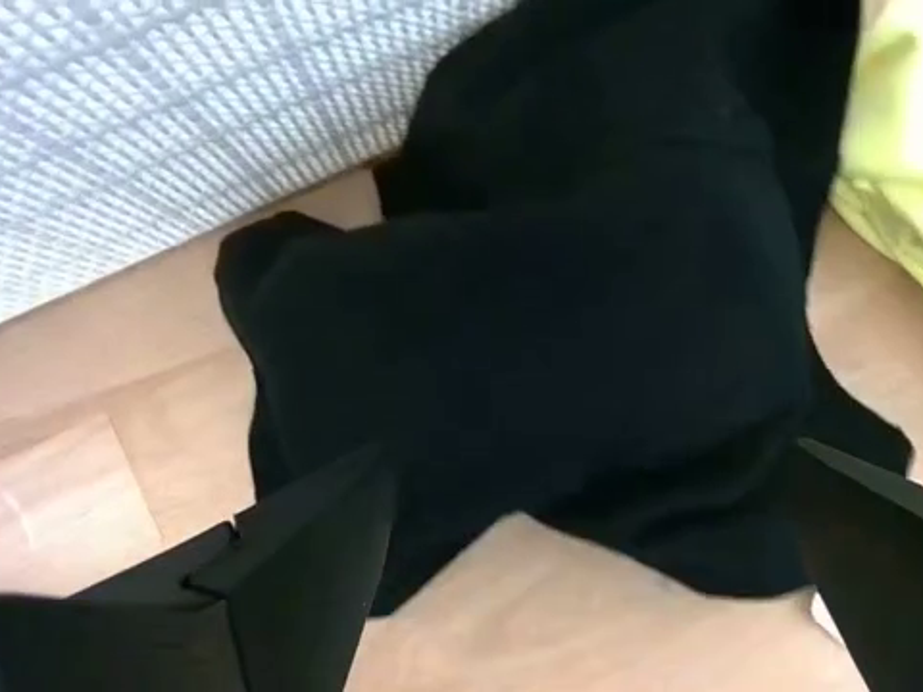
Prompt: Shift needed to aim at the black cloth near 560,329, excluding any forward motion (centimetres)?
Response: Roughly 0.2 cm to the left and 0.8 cm up.

Prompt: Compute the depth of the black cloth near 560,329 in camera coordinates. (in centimetres)
Response: Close to 15.3 cm.

